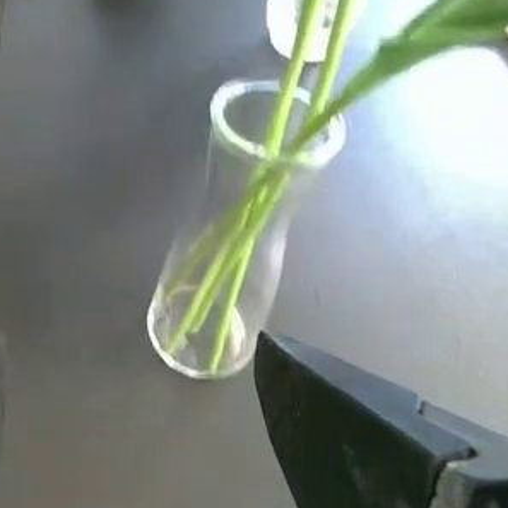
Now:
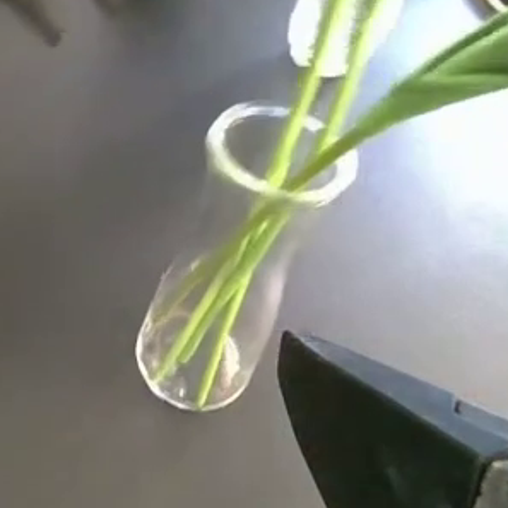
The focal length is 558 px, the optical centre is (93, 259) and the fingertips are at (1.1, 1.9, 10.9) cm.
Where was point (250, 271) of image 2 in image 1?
[252, 238]
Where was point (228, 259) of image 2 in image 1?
[231, 228]
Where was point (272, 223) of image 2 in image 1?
[272, 188]
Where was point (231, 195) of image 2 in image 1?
[231, 167]
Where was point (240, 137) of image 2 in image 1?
[238, 110]
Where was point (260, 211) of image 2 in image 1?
[260, 178]
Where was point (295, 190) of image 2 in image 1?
[292, 154]
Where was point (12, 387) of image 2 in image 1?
[30, 367]
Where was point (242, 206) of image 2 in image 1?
[241, 176]
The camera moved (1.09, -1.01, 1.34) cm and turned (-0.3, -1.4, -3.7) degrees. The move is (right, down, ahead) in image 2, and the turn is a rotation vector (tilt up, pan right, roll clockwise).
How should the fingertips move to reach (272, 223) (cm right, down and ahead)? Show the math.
Match in image 1: (272, 188)
Lens distortion: small
Corrected for the turn = (272, 188) rotated by (0.3, 1.4, 3.7) degrees = (292, 197)
Parallax in y = 197 - 223 = -26 px
Pixels from centre = 197 - 259 = -62 px
Depth = (focal length * move down - pixels from centre * move ahead) / parallax = (558 * (-1.01) - (-62) * 1.34) / (-26) = (-563.58 - (-83.08)) / (-26) = -480.5 / (-26) = 18.5 cm
Right of the camera = (x - centre x) * depth / focal length = (272 - 93) * 18.5 / 558 = 5.9 cm
Down from the camera = (y - centre y) * depth / focal length = (223 - 259) * 18.5 / 558 = -1.2 cm
From the fingertips = (right, down, depth) - fingertips = (5.9, -1.2, 18.5) - (1.1, 1.9, 10.9) = (4.8, -3.1, 7.6) cm
Would the fingertips close on that exact spot? no
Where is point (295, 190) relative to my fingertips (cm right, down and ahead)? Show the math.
Match in image 1: (292, 154)
Lens distortion: small
Corrected for the turn = (292, 154) rotated by (0.3, 1.4, 3.7) degrees = (314, 164)
Parallax in y = 164 - 190 = -26 px
Pixels from centre = 164 - 259 = -95 px
Depth = (focal length * move down - pixels from centre * move ahead) / parallax = (558 * (-1.01) - (-95) * 1.34) / (-26) = (-563.58 - (-127.3)) / (-26) = -436.28 / (-26) = 16.8 cm
Right of the camera = (x - centre x) * depth / focal length = (295 - 93) * 16.8 / 558 = 6.1 cm
Down from the camera = (y - centre y) * depth / focal length = (190 - 259) * 16.8 / 558 = -2.1 cm
From the fingertips = (right, down, depth) - fingertips = (6.1, -2.1, 16.8) - (1.1, 1.9, 10.9) = (5.0, -4.0, 5.9) cm
Would the fingertips close on that exact spot? no
